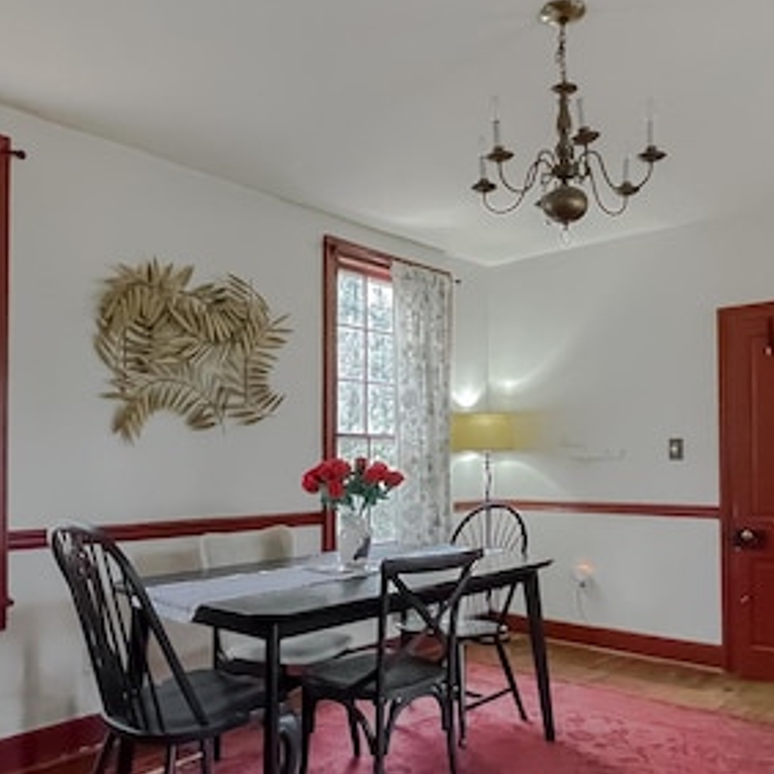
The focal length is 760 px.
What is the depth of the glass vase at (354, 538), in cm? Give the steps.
Opposite edges: (348, 508), (348, 569)
Actual size ≈ 24.2 cm
Size in the image = 569 − 508 = 61 px
Distance = focal length × actual size ÷ size in the image = 760 × 24.2 ÷ 61 = 301.5 cm
